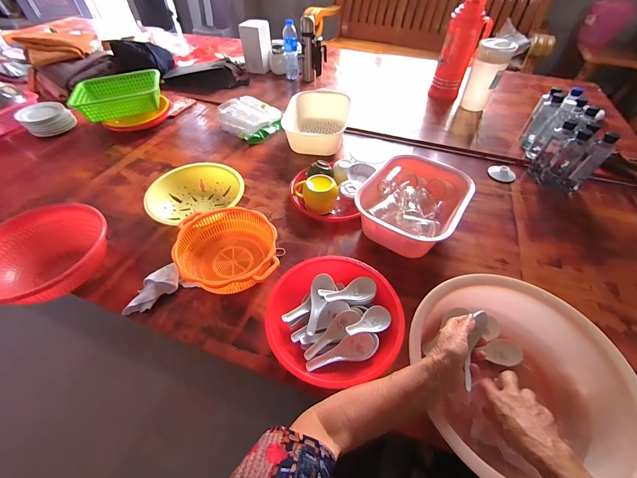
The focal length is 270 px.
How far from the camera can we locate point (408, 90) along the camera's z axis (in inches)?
77.63

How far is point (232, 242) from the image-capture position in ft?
2.324

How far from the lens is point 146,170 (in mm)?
913

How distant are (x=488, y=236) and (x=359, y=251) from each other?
1.171 ft

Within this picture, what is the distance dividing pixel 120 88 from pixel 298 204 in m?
0.945

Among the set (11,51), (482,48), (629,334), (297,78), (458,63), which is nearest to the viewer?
(629,334)

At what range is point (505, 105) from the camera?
121.5 centimetres

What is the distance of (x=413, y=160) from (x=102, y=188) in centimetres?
94.0

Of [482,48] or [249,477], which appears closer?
[249,477]

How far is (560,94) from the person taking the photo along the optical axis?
2.797ft

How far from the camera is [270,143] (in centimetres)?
100.2

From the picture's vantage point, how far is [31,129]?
3.368 feet

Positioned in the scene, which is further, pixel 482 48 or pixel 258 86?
pixel 258 86

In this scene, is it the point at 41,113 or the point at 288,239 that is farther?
the point at 41,113

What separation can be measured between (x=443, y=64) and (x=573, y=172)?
2.149ft

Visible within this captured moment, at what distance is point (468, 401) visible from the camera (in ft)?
1.525

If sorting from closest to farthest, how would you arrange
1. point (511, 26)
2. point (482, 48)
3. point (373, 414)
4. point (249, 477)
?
point (249, 477), point (373, 414), point (482, 48), point (511, 26)

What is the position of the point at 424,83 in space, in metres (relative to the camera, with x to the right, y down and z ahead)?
(0.749, -1.100, 1.944)

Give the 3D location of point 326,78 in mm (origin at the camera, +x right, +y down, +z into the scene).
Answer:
(40, -831, 1415)

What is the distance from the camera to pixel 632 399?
0.401 meters

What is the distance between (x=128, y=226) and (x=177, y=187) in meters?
0.166

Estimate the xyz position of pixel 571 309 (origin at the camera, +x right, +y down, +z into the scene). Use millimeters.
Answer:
(443, 123, 480)

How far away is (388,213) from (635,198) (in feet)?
2.615
